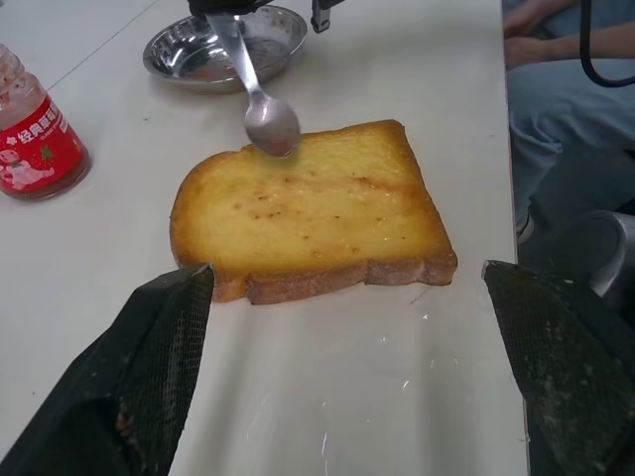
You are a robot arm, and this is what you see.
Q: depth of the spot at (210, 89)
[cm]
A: I'd estimate 31.2 centimeters.
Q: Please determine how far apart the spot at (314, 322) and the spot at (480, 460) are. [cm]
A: About 8.6 centimeters, straight-line.
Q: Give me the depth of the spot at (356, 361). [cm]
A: It's 17.2 centimeters away.
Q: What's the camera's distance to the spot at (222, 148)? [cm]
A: Looks like 27.9 centimeters.
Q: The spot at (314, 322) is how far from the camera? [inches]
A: That's 7.3 inches.
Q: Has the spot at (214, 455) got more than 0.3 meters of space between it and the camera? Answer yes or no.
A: no
